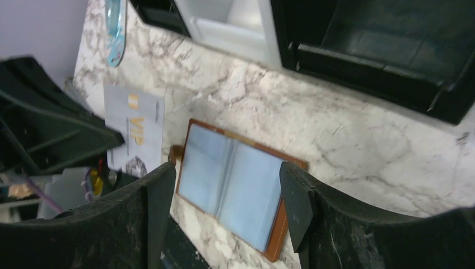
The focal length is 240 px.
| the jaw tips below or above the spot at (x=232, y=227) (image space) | Above |
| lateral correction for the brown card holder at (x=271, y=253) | Right: 0.037 meters |
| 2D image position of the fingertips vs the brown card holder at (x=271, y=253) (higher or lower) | Higher |
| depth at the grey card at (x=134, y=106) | 0.200 meters |
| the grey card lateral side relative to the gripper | Left |
